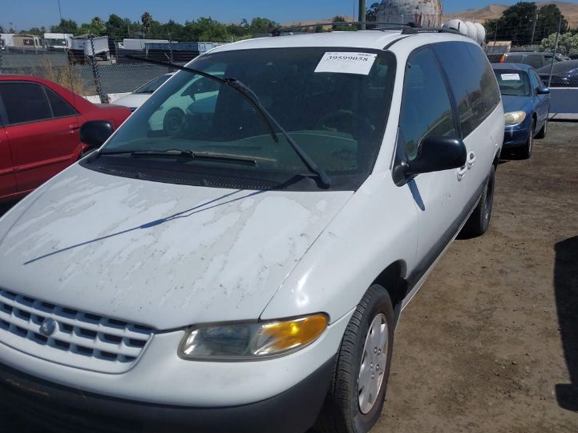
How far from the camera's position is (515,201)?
676 centimetres

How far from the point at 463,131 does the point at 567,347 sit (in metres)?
1.58

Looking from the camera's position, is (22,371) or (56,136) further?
(56,136)

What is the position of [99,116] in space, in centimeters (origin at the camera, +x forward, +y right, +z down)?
(670, -226, -119)

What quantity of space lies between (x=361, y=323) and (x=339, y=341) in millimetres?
178

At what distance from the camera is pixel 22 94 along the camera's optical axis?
604 centimetres

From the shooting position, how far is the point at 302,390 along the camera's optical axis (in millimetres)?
2060

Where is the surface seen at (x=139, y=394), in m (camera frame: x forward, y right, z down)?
(1.96, -0.53, 0.63)

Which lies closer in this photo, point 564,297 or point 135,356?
point 135,356

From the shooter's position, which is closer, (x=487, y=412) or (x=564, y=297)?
(x=487, y=412)

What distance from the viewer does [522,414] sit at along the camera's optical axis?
2896 millimetres

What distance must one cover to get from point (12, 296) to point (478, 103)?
371 cm

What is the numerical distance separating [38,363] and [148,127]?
5.60 ft

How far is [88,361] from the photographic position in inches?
80.6

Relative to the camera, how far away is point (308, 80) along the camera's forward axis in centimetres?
320

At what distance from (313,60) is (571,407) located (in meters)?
2.39

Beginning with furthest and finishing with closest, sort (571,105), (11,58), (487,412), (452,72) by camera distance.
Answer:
(11,58) → (571,105) → (452,72) → (487,412)

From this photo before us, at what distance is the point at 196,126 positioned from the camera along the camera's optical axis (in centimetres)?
329

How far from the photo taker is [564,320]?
3858 millimetres

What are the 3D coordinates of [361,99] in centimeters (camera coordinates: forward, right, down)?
(306, 39, -64)

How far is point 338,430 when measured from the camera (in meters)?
2.47

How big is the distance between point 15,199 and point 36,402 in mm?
4544

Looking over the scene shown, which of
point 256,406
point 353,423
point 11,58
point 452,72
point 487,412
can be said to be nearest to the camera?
point 256,406
